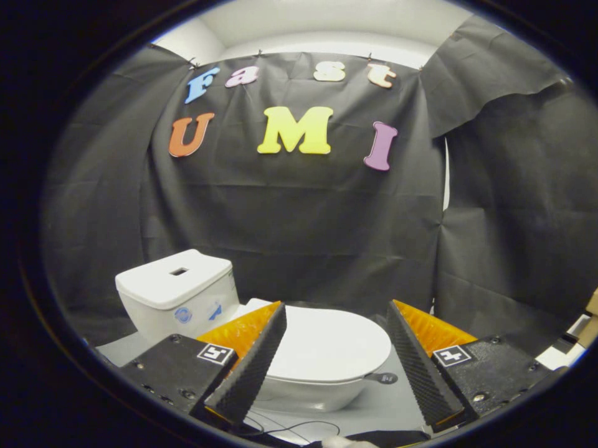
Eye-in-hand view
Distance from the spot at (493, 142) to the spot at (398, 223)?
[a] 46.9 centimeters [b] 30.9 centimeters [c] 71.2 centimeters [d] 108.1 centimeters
c
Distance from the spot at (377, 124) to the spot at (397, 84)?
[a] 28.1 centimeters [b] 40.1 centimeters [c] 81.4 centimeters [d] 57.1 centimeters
b
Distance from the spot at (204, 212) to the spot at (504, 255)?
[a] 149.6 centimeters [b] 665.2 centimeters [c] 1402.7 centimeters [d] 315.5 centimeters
a
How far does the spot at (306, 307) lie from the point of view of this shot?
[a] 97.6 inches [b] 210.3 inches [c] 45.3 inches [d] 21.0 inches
c
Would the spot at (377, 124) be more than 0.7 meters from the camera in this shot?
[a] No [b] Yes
b
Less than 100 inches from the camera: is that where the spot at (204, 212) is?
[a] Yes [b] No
a
